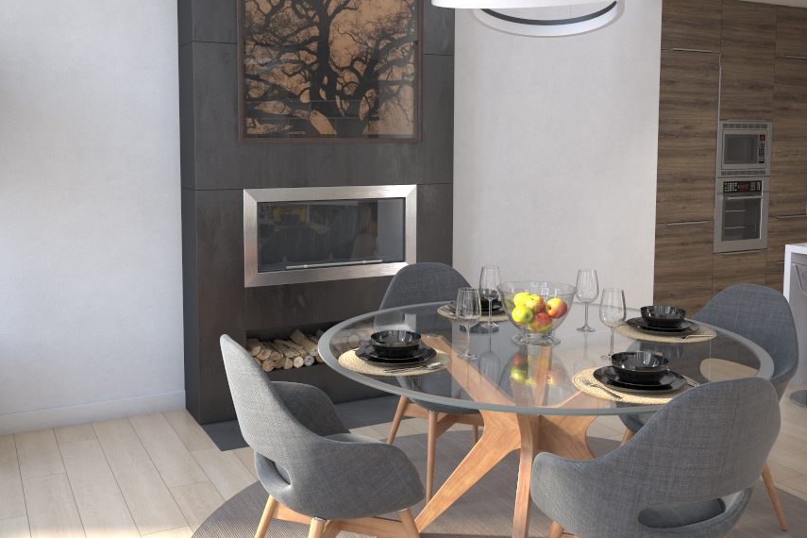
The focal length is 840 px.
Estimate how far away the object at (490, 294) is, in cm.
312.1
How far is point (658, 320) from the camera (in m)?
3.018
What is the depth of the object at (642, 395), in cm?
240.0
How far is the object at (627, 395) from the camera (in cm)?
239.7
